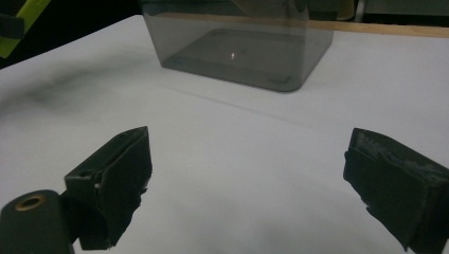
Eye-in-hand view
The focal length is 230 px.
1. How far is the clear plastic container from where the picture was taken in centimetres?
23.1
